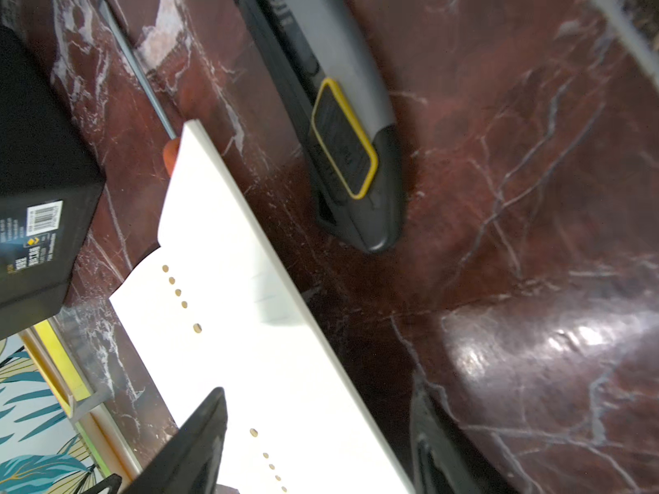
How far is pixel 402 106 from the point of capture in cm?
9.6

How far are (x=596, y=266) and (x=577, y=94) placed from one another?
0.153 ft

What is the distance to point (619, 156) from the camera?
7.7cm

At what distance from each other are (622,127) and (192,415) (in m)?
0.137

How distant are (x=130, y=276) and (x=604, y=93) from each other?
30.0cm

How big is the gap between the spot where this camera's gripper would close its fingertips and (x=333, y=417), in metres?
0.014

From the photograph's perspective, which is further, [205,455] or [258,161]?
[258,161]

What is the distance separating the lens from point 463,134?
0.091 meters

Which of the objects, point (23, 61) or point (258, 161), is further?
point (23, 61)

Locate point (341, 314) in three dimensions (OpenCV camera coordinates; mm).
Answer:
(6, 32, 140)

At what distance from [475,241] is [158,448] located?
1.555 ft

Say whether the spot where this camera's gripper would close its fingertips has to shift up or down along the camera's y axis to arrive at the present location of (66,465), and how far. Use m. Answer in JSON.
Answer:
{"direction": "down", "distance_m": 0.500}

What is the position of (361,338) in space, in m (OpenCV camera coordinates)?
(0.015, 0.042, 0.139)

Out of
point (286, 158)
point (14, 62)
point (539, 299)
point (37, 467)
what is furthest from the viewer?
point (37, 467)

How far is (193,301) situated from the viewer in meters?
0.195

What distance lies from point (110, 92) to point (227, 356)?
184 millimetres

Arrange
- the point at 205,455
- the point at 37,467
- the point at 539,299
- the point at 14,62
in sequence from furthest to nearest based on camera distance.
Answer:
the point at 37,467, the point at 14,62, the point at 539,299, the point at 205,455

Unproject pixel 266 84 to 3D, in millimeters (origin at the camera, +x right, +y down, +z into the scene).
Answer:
(-28, -67, 119)

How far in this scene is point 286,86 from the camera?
9.6 centimetres

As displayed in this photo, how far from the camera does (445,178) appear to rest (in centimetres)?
9.8

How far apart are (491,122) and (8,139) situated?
27.9cm

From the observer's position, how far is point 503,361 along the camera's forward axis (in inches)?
4.31

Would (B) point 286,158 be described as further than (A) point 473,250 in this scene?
Yes

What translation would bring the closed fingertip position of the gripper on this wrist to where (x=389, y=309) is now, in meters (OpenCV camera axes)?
(0.030, -0.023, 0.030)

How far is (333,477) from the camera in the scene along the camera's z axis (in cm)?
13.3

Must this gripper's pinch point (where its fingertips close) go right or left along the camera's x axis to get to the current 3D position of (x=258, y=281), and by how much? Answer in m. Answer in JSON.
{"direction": "left", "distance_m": 0.021}

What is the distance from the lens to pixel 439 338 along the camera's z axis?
119 mm
